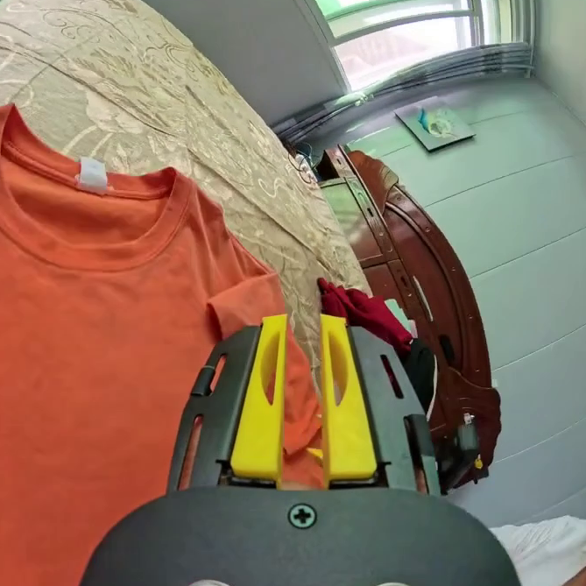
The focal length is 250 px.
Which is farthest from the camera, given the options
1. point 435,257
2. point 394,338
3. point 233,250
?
point 435,257

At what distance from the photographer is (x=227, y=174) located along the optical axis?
53.3 centimetres

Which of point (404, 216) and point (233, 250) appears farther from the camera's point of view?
point (404, 216)

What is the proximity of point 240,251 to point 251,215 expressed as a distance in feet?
0.56

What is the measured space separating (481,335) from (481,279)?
0.41 meters

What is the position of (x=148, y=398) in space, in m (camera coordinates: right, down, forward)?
(-0.122, 0.083, 0.171)

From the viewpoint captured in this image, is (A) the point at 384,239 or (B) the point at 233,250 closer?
(B) the point at 233,250

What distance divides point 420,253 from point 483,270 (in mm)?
493

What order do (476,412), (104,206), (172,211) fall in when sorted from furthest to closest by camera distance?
(476,412) > (172,211) > (104,206)

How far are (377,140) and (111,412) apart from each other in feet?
8.68

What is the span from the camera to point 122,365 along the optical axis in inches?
6.46

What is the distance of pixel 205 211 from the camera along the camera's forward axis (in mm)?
330

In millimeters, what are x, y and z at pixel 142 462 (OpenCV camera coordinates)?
(-118, 124, 137)

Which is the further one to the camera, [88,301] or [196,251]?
[196,251]

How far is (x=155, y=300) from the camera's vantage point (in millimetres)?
222

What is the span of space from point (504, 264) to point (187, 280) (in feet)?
6.41

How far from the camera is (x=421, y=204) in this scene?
1.74m

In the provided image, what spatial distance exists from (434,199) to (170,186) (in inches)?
78.55

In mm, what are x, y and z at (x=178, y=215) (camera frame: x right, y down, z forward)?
(-144, -100, 287)

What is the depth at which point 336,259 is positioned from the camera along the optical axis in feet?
4.41

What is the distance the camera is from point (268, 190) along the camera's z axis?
2.479 feet

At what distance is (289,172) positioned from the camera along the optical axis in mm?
1324

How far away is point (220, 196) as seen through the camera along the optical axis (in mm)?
459
